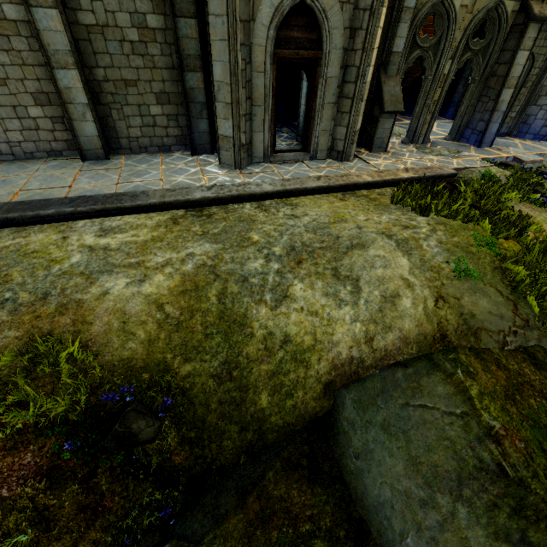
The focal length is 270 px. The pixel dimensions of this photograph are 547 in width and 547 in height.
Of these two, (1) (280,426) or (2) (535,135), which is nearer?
(1) (280,426)

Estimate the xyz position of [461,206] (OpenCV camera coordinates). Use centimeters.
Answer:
(406, -145, 592)

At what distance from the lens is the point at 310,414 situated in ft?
14.3

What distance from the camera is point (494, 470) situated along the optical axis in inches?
96.5

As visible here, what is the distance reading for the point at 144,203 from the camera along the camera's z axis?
616cm

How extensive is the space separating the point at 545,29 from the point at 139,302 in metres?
16.5

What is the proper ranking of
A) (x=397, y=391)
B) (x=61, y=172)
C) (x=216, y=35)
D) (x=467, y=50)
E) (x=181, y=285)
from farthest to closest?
(x=467, y=50) → (x=61, y=172) → (x=216, y=35) → (x=181, y=285) → (x=397, y=391)

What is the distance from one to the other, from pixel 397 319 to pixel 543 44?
1405cm

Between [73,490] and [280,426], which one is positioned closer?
[73,490]

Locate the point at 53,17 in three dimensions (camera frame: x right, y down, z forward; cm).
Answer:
(-524, -609, 651)

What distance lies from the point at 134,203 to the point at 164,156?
3579 millimetres

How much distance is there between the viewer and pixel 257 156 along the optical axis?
336 inches

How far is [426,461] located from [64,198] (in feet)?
26.1

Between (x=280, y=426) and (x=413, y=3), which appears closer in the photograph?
(x=280, y=426)

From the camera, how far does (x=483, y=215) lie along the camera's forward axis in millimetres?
5879

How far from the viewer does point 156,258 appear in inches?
203

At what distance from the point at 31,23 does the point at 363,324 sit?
10.0 m

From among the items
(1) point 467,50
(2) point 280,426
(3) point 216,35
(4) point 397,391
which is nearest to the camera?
(4) point 397,391

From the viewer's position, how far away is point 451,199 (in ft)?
22.7

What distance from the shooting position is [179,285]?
4.74 metres

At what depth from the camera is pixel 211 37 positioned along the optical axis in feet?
20.8

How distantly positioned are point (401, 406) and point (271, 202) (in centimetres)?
528

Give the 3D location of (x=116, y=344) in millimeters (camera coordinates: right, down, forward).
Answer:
(-2350, 1056, 4098)
